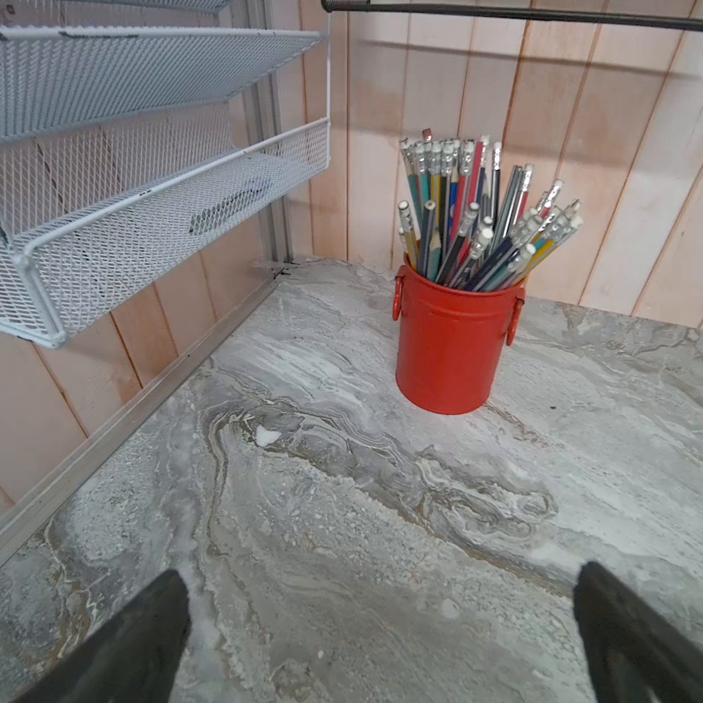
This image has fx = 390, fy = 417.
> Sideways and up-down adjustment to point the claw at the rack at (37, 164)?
left 22.5 cm, up 8.1 cm
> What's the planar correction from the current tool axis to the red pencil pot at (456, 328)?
right 6.0 cm, down 2.2 cm
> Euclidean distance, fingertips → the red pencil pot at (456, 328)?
approx. 22.0 cm
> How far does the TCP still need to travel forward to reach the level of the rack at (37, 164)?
approx. 23.3 cm
